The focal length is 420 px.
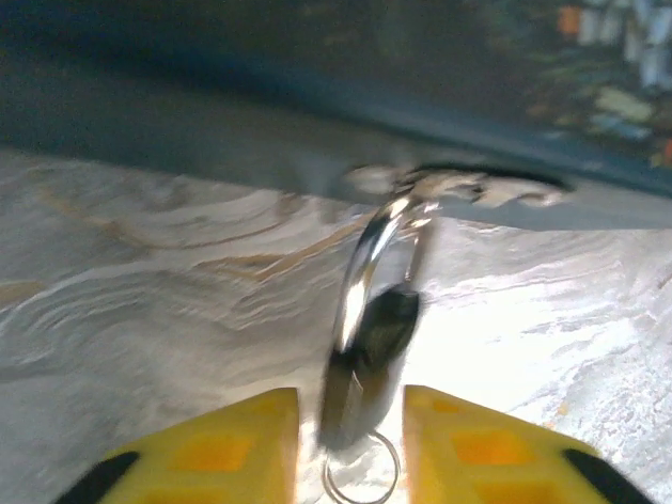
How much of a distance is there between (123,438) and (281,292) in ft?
0.164

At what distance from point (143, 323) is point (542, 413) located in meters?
0.132

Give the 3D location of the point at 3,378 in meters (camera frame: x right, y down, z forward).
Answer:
(-0.070, 0.027, 0.089)

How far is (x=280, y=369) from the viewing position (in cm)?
11.0

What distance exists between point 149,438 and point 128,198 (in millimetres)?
53

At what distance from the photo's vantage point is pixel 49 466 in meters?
0.093

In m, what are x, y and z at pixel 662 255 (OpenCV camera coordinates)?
(0.130, 0.001, 0.163)

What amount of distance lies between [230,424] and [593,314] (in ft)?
0.449

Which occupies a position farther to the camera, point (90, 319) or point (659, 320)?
point (659, 320)

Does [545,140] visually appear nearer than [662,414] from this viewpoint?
Yes

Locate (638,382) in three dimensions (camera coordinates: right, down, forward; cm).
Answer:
(11.9, 5.2, 16.1)

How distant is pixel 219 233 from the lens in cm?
10.3

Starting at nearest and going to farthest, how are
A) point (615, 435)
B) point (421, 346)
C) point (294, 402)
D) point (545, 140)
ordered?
point (545, 140) → point (294, 402) → point (421, 346) → point (615, 435)

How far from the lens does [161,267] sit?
0.324 feet

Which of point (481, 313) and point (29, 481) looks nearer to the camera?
point (29, 481)

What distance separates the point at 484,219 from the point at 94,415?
0.375 feet

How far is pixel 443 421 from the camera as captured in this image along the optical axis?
2.84 inches

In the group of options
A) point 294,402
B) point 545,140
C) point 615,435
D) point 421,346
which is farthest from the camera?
point 615,435

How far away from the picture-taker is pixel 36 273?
3.54 inches

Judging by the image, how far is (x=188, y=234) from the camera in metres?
0.100

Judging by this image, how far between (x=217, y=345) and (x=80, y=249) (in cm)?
3.8

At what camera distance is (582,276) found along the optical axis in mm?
147

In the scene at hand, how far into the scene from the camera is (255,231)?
0.106 metres
